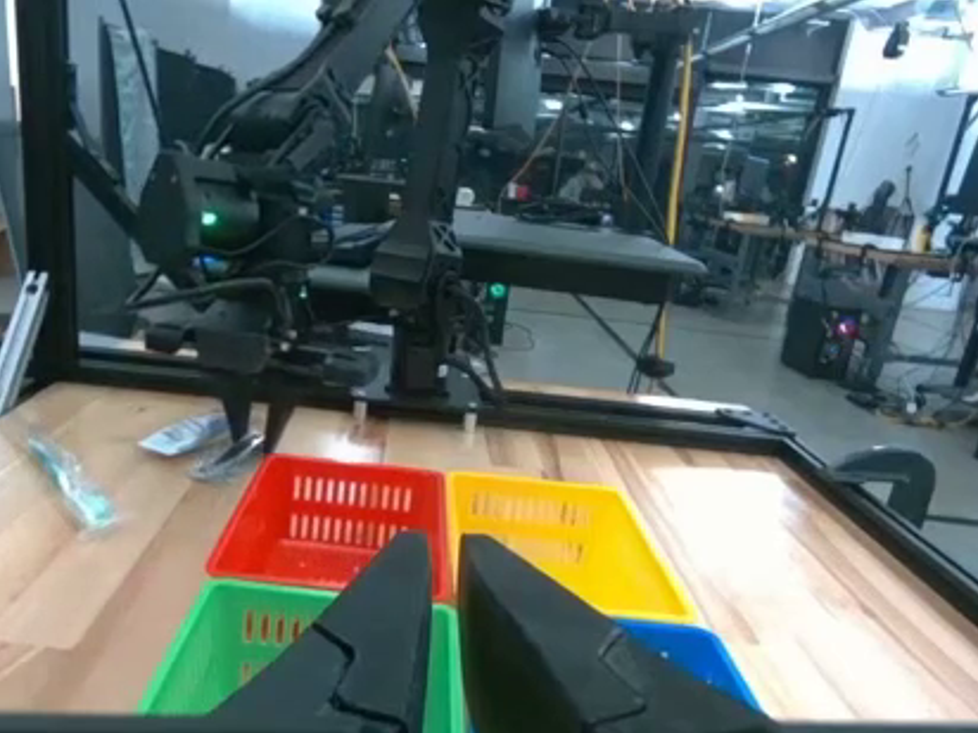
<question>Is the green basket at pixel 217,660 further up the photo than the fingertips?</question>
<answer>No.</answer>
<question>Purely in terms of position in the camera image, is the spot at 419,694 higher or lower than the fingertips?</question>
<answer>In the camera image, the spot at 419,694 appears lower than the fingertips.</answer>
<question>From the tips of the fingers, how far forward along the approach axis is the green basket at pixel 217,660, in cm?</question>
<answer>Roughly 18.1cm ahead of the tips.</answer>
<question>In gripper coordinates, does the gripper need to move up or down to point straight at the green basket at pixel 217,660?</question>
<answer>For pointing at the green basket at pixel 217,660, the required vertical shift in the end effector's frame is down.</answer>
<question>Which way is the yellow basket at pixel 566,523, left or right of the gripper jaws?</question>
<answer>Right for the yellow basket at pixel 566,523.</answer>
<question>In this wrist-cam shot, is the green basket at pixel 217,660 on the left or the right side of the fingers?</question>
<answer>Going by the photo, left.</answer>
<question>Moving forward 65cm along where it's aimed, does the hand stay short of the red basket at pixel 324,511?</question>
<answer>no</answer>
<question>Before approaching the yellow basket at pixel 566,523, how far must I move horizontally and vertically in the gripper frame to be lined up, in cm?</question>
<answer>Move the gripper 10.2cm to the right and 17.2cm down.</answer>
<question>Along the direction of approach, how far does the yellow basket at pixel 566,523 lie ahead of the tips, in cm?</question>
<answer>The yellow basket at pixel 566,523: 34.3cm.</answer>
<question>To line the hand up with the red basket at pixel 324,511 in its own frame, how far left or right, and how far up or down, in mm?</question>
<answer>The in-plane displacement from the gripper axis to the red basket at pixel 324,511 amounts to 51mm to the left and 165mm down.</answer>
